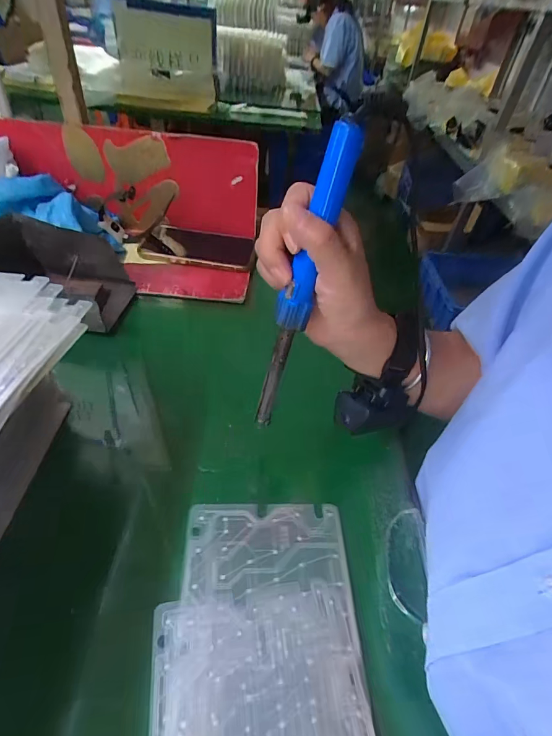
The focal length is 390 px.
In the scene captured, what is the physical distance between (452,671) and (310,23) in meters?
2.285

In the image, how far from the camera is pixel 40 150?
0.530 metres

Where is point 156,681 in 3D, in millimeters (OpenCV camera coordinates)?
(-72, 189, 234)

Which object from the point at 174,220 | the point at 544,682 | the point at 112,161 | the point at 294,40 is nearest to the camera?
the point at 544,682

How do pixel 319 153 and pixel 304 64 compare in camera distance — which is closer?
pixel 319 153

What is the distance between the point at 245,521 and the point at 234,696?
0.347 ft

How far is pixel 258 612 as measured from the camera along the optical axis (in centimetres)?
26.2

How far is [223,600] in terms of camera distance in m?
0.265

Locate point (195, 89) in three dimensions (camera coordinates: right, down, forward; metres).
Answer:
(-0.248, -0.863, 1.200)

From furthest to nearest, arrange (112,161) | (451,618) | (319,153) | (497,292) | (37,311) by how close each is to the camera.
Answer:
(319,153) > (112,161) > (497,292) > (37,311) > (451,618)

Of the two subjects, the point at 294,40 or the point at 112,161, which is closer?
the point at 112,161

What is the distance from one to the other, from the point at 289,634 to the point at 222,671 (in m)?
0.046

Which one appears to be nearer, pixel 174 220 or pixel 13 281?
pixel 13 281

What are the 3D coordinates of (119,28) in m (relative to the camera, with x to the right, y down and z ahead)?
(-0.412, -0.894, 1.021)

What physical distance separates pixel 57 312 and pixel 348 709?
1.051 feet

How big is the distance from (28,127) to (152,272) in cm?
23.8

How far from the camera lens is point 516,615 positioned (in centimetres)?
18.0

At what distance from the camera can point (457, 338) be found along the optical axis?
0.374 m

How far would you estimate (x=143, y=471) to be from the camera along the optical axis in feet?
1.583

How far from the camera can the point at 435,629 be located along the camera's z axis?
8.47 inches

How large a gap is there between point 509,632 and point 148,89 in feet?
4.675

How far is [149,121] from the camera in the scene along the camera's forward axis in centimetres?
124.0

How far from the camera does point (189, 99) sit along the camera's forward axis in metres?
1.157
